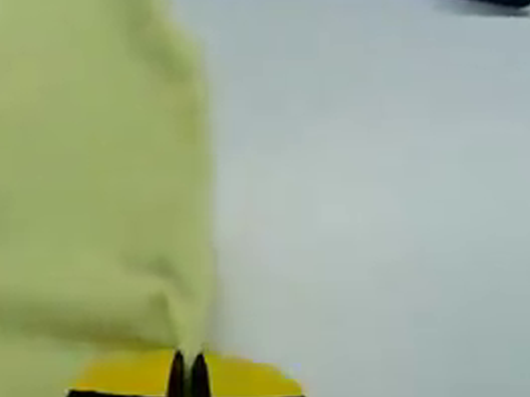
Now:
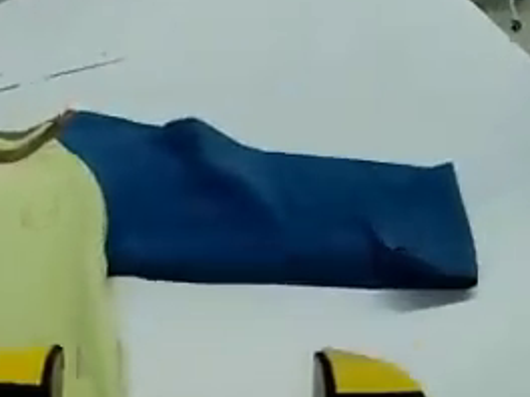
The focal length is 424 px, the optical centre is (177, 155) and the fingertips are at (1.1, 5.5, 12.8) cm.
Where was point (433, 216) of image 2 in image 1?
out of view
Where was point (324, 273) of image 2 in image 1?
out of view
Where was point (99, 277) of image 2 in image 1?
out of view
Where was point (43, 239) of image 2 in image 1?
out of view
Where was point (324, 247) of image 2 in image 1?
out of view
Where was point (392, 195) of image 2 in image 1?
out of view
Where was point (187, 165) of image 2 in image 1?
out of view
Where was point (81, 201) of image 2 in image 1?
out of view
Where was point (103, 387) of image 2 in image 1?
[177, 70]
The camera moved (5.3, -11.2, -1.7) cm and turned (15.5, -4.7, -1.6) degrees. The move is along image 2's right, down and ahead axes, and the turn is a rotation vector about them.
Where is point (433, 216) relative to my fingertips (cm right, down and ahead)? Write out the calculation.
Same point in image 1: out of view, so can't triangulate
Depth by eye ~ 22.3 cm
Right of the camera ~ 15.6 cm
Down from the camera ~ 3.7 cm
Offset = (right, down, depth) - fingertips = (15.6, 3.7, 22.3) - (1.1, 5.5, 12.8) = (14.5, -1.8, 9.5) cm
Between the fingers? no
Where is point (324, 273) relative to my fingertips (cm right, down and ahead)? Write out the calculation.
Same point in image 1: out of view, so can't triangulate
Depth by eye ~ 22.8 cm
Right of the camera ~ 8.4 cm
Down from the camera ~ 6.8 cm
Offset = (right, down, depth) - fingertips = (8.4, 6.8, 22.8) - (1.1, 5.5, 12.8) = (7.3, 1.3, 10.0) cm
Between the fingers? no
